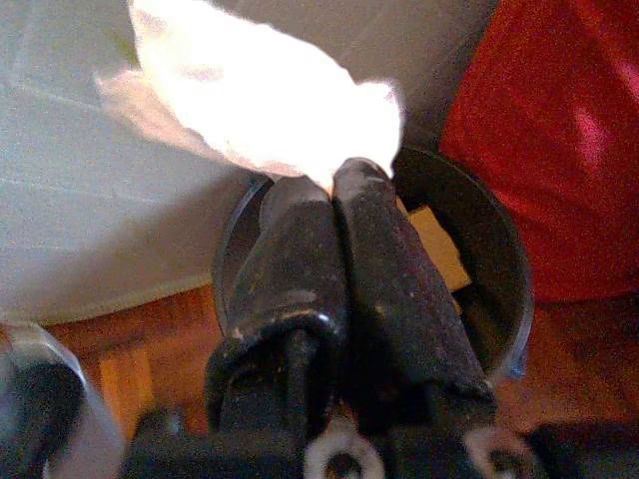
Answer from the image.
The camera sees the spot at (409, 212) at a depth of 43.7 centimetres.
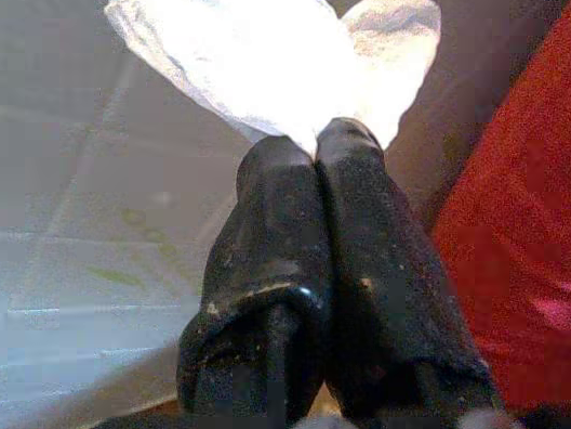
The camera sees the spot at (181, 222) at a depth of 27.8 centimetres.
